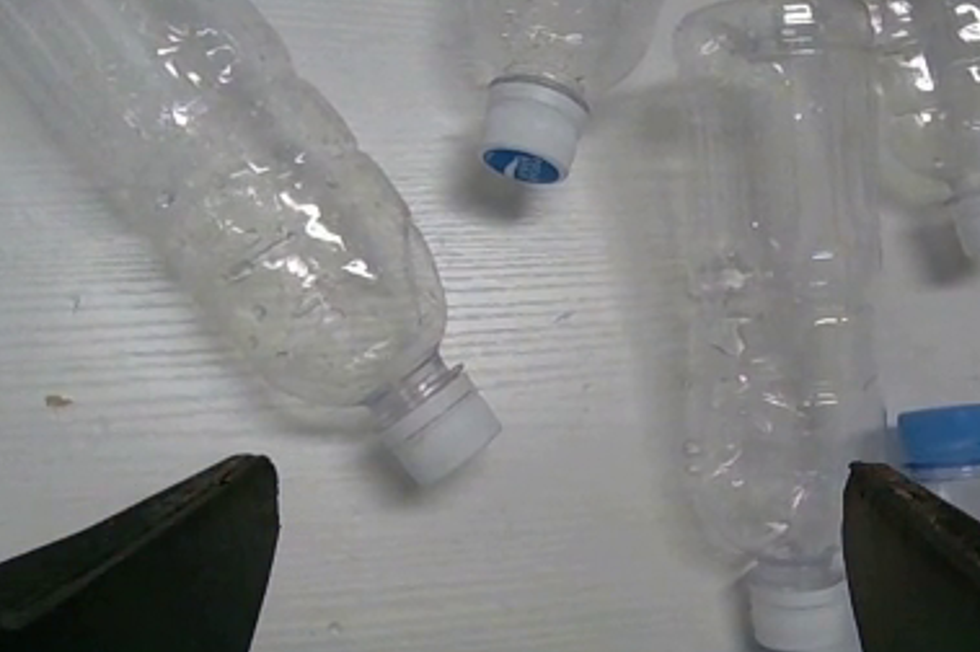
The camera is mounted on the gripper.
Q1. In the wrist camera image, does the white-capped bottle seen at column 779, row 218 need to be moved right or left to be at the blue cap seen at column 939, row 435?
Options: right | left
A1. right

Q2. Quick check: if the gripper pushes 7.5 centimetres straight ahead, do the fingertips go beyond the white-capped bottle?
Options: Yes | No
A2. No

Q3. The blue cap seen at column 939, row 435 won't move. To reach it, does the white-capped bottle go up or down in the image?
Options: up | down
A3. down

